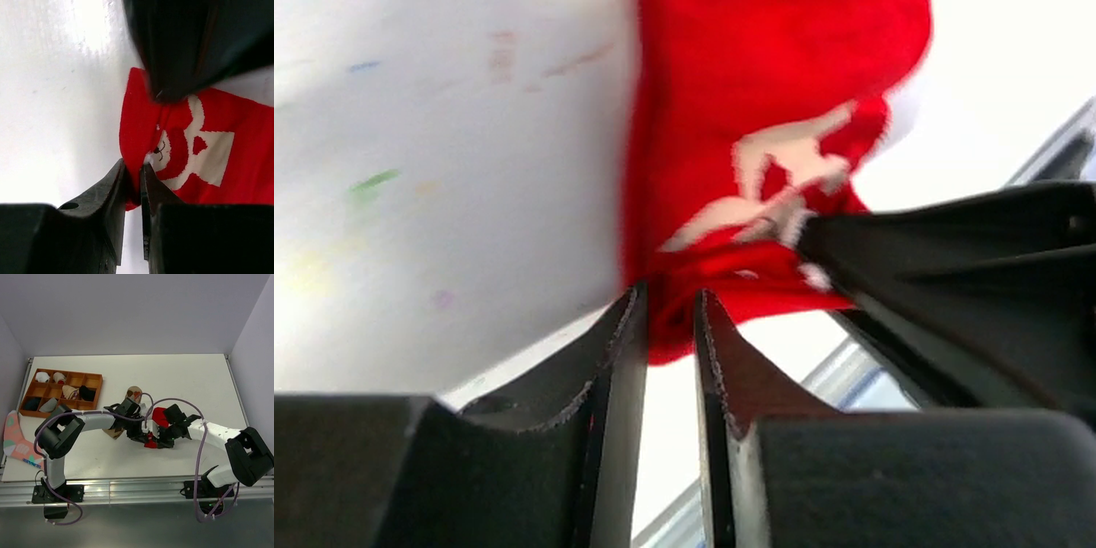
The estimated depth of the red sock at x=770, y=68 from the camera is 125 mm.
